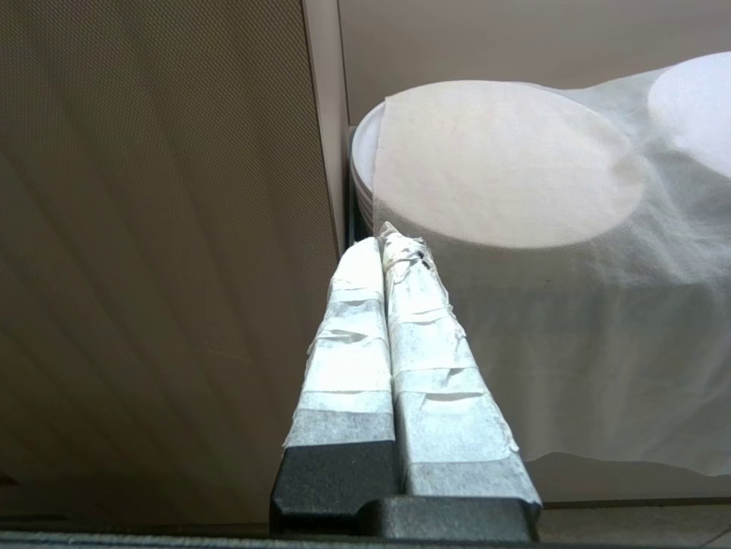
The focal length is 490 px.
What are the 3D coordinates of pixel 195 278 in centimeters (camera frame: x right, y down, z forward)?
(-11.1, 0.3, 31.2)

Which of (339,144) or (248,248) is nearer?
(248,248)

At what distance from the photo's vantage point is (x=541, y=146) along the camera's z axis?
413 mm

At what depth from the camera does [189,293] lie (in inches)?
12.67

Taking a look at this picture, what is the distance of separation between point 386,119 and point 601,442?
37.4 cm

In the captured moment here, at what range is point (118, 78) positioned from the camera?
0.216 metres

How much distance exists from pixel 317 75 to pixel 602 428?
1.373 feet

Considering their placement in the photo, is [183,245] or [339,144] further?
[339,144]

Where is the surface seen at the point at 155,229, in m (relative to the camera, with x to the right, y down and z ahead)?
(-0.124, -0.027, 0.282)

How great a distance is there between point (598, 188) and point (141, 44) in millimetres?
328

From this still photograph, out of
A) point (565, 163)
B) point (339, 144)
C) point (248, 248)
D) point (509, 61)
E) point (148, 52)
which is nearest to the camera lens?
point (148, 52)

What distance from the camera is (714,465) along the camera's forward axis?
0.504 metres

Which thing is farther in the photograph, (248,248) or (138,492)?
(138,492)

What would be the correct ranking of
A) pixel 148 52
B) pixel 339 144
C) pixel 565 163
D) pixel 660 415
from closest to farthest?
pixel 148 52 → pixel 339 144 → pixel 565 163 → pixel 660 415

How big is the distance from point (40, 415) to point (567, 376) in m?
0.470

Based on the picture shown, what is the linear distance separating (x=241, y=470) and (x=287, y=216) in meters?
0.362

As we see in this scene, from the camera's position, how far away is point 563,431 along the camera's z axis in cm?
47.3

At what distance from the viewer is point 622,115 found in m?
0.447

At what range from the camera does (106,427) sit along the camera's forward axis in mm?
450

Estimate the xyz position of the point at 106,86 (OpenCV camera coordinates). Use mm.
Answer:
(-119, -86, 218)

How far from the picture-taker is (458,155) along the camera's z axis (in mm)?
400

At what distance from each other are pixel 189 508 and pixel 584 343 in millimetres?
513

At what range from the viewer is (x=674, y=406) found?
1.454 ft
